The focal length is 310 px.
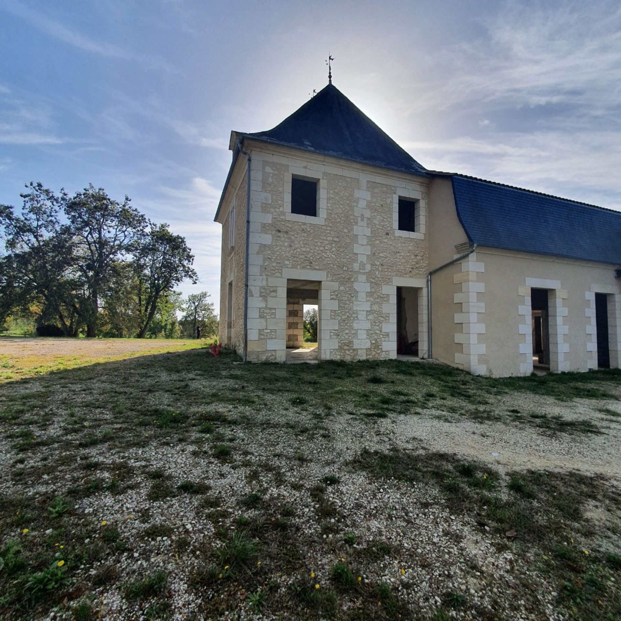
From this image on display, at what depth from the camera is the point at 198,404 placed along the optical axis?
4324 millimetres

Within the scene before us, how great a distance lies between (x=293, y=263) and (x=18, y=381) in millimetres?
5834

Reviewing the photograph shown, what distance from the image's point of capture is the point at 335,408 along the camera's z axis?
14.5 feet

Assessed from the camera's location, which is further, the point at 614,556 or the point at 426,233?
the point at 426,233

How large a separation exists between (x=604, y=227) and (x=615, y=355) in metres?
4.12

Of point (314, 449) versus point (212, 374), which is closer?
point (314, 449)

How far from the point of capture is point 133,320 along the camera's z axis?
28.3 meters

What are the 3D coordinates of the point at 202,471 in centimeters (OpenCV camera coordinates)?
(-86, 127, 250)

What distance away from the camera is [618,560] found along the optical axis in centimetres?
174

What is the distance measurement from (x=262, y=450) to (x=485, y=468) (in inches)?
78.4

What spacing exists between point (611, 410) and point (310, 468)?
17.5ft

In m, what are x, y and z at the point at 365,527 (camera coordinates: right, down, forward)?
(0.34, 1.33, 1.94)

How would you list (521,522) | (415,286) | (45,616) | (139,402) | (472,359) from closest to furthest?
(45,616) → (521,522) → (139,402) → (472,359) → (415,286)

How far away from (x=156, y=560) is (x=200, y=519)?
1.10ft

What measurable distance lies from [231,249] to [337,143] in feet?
15.7

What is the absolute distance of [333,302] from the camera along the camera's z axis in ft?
27.6

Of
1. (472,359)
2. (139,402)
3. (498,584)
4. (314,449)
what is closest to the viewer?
(498,584)

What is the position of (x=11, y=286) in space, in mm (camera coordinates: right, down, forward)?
(-20516, -1653, 21594)

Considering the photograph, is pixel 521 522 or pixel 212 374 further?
pixel 212 374

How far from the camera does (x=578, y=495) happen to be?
93.5 inches

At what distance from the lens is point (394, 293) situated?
9016mm

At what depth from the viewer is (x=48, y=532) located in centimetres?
175

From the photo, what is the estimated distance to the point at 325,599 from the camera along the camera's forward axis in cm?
143
